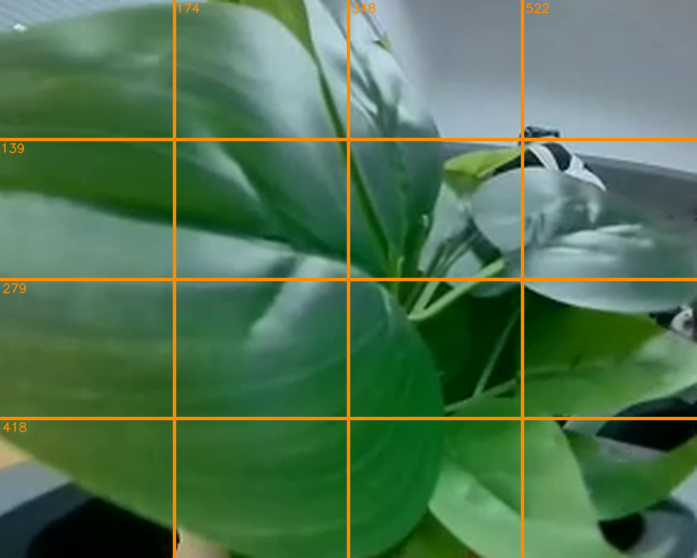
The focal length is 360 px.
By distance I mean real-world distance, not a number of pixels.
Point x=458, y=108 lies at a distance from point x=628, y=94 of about 5.1 feet.
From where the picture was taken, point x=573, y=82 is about 8.7 feet away.
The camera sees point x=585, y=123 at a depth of 8.6 feet.
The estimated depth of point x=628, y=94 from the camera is 8.1 feet.
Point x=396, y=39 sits 7.9 feet from the camera.
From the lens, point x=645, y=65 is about 7.6 feet away.
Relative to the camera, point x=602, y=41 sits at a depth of 7.8 feet.
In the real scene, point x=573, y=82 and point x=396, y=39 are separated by 5.4 feet, point to point.
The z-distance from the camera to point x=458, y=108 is 10.1 feet.
